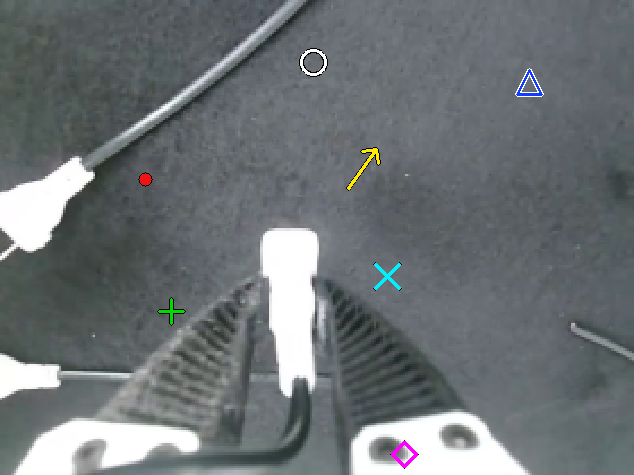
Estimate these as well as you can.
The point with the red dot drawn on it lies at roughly 17.3 cm from the camera.
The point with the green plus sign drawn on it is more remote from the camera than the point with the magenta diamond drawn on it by 11.5 cm.
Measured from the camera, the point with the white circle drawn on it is 16.2 cm away.
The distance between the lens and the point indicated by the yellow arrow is 17.2 cm.
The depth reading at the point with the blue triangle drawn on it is 16.5 cm.
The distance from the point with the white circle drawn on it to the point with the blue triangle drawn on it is 7.9 cm.
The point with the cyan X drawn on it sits 18.7 cm from the camera.
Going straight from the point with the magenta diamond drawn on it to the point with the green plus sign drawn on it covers 13.7 cm.
